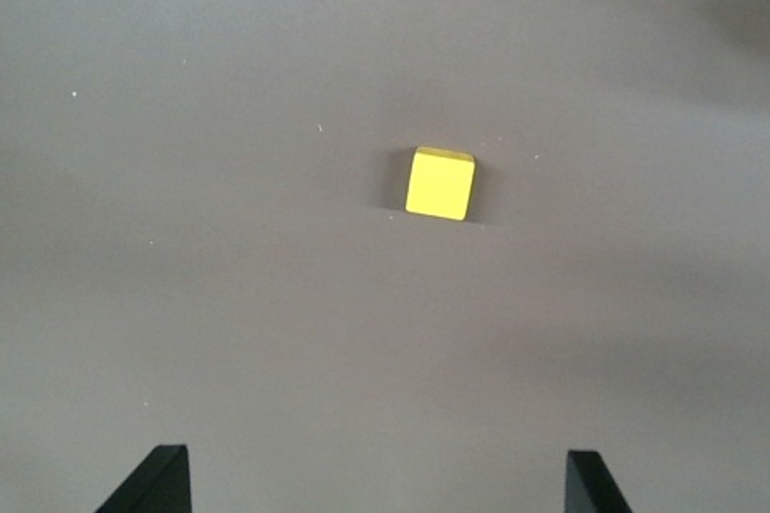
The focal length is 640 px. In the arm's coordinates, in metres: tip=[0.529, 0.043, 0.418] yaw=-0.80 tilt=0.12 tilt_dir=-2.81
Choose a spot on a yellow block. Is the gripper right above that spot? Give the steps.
Yellow block: pixel (442, 172)
Where the gripper would land: (431, 203)
Gap right in the image ≈ 0.010 m
Gap up in the image ≈ 0.026 m
Image right, in the arm's axes = (cos(yaw), sin(yaw)) = (cos(-0.80), sin(-0.80)) = (0.697, -0.717)
Image up, in the arm's axes = (-sin(yaw), cos(yaw)) = (0.717, 0.697)
Move = gap right × image right + gap up × image up = 0.010 × (0.697, -0.717) + 0.026 × (0.717, 0.697) = (0.026, 0.011) m
Goal = tip + move = (0.529, 0.043) + (0.026, 0.011) = (0.555, 0.054) m
Distance to move = √(0.026² + 0.011²) = 0.028 m
Lined up (within 0.02 m)? 0.028 ≥ 0.02, so no
